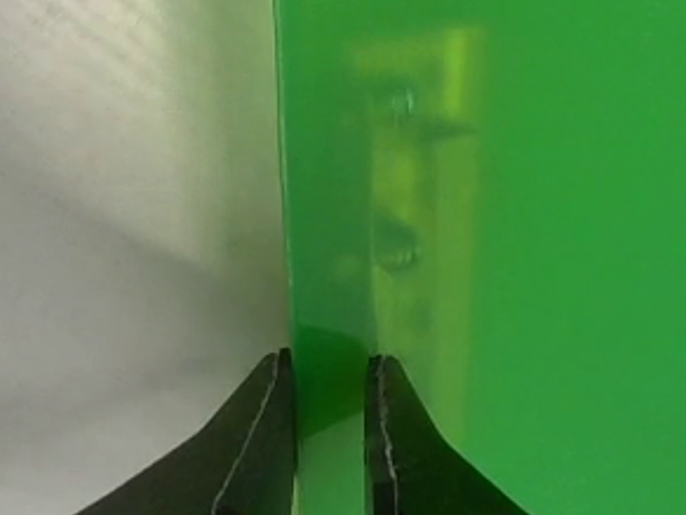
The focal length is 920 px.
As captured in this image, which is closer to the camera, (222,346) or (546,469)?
(222,346)

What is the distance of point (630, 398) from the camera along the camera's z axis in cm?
19.9

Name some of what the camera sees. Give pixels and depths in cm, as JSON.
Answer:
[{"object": "folder", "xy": [675, 121], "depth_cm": 17.2}]

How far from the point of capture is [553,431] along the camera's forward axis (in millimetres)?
189

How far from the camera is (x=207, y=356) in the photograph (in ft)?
0.510

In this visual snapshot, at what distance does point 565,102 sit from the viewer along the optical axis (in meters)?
0.156

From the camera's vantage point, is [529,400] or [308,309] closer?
[308,309]

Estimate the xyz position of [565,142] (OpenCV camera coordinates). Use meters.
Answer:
(0.039, -0.020, 0.160)

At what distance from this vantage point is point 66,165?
0.435 feet

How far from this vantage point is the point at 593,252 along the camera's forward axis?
17.4 centimetres

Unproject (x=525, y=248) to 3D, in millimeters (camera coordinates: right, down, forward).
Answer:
(33, -2, 164)

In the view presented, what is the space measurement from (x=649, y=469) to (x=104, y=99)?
152 millimetres

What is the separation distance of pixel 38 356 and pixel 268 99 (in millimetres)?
53

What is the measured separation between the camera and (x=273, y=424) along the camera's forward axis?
120 millimetres

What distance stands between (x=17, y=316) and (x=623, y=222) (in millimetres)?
110

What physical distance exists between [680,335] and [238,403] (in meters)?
0.118

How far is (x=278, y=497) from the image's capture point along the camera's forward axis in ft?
0.413

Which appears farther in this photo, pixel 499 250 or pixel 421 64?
pixel 499 250
